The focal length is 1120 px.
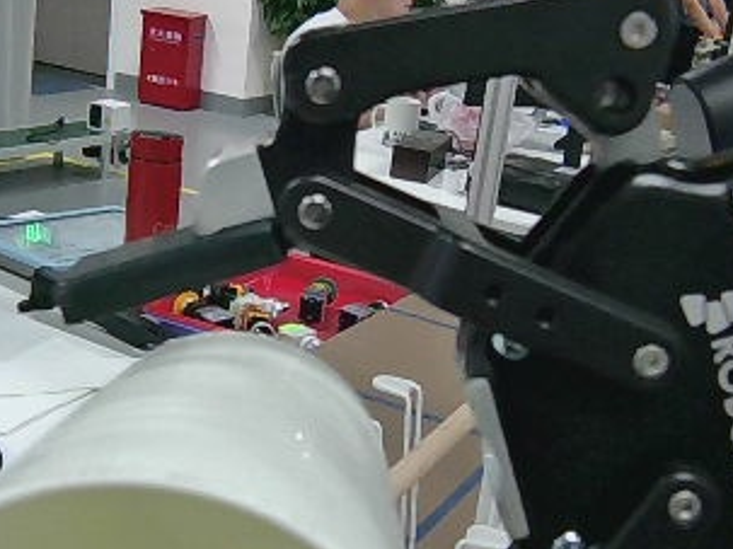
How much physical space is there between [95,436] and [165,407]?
0.044ft

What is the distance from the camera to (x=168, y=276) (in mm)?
177

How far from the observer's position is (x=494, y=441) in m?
0.19

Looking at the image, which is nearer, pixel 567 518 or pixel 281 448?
pixel 281 448

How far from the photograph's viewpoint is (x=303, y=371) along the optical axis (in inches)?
8.16

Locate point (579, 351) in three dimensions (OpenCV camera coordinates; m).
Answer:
(0.033, 0.012, 0.177)

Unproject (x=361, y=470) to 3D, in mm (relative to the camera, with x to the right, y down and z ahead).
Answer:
(-1, 31, 178)

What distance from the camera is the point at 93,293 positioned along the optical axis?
176 mm

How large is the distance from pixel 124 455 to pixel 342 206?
50mm

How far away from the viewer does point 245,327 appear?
51.71 inches

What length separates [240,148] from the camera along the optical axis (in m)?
0.18

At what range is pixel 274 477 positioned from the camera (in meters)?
0.15

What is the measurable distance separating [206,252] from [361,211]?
1.00 inches

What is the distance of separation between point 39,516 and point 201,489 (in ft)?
0.21

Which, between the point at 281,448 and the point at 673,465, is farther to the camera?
the point at 673,465

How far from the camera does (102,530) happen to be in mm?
203

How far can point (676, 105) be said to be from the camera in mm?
206

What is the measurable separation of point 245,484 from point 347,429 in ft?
0.16

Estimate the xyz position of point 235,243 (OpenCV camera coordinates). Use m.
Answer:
(-0.020, -0.005, 0.175)

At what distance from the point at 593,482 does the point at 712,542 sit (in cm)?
2.3
